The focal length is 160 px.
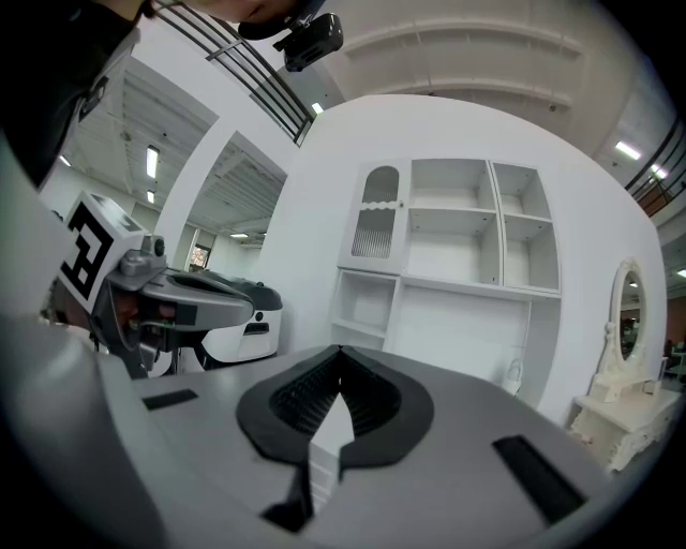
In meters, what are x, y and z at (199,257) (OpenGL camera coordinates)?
(-5.706, 0.395, -5.201)

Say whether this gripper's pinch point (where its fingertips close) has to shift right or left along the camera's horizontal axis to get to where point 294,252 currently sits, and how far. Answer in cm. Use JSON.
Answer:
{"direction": "left", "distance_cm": 40.6}

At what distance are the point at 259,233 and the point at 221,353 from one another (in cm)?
414.8

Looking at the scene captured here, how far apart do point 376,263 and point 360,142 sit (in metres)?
1.331

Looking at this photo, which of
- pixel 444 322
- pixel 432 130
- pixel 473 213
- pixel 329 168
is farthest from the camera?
pixel 329 168

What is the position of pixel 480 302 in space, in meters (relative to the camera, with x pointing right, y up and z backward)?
(0.689, -0.177, -0.663)

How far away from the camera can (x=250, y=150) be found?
4.515ft

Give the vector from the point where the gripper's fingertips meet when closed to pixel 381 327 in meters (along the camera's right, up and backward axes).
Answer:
(0.217, -0.281, -0.756)

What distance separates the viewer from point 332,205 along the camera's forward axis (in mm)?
1247

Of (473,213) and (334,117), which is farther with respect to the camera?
(334,117)

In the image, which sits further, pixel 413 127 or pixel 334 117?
pixel 334 117

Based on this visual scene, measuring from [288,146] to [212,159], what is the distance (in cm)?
96.6

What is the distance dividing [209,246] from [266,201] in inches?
194.42

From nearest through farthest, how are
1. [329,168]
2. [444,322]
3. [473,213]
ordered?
[473,213] → [444,322] → [329,168]

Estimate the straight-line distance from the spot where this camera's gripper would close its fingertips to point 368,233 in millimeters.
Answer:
689

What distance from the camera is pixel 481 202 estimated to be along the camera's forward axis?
2.272ft

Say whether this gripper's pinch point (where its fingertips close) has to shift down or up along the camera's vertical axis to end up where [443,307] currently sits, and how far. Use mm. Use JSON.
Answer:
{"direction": "down", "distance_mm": 149}

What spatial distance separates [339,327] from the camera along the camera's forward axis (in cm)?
81.1

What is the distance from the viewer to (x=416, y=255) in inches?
33.72

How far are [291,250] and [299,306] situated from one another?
1.614ft

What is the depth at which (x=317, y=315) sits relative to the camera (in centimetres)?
106.5

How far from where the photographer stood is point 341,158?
53.71 inches

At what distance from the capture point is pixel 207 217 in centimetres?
394.2

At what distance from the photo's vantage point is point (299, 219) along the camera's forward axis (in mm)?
1401

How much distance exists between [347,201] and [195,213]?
5.317 m

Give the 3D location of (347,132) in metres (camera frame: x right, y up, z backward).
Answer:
(0.046, 1.464, -1.453)

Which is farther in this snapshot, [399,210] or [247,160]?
[247,160]
